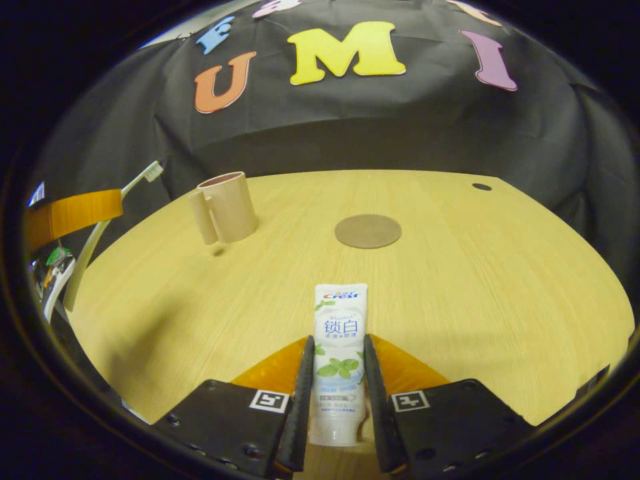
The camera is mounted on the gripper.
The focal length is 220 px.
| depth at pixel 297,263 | 10 inches |
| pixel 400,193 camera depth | 17 inches |
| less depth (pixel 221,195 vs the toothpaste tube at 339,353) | the toothpaste tube at 339,353 |
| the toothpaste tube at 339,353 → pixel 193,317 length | 7 inches |
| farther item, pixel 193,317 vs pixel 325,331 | pixel 193,317 |
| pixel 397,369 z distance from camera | 4 inches |
